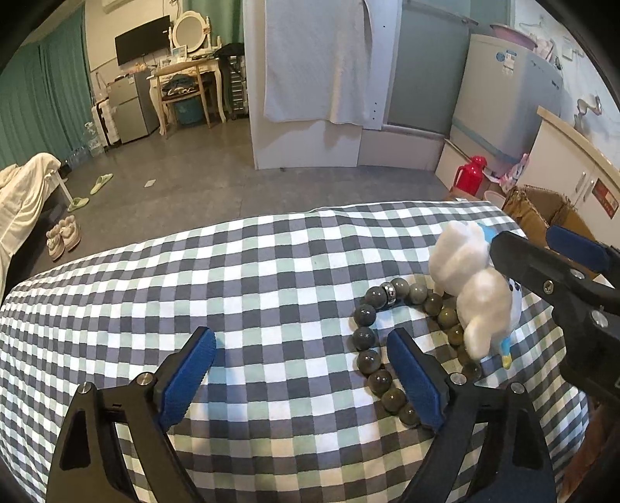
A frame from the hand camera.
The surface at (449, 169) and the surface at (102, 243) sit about 2.094 meters from each other.
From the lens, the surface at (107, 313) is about 0.117 meters away.
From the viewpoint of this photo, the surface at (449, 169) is 1.214 meters away.
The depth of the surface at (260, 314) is 0.122 meters.
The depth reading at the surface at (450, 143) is 1.133 meters.
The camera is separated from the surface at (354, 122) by 1.089 meters.
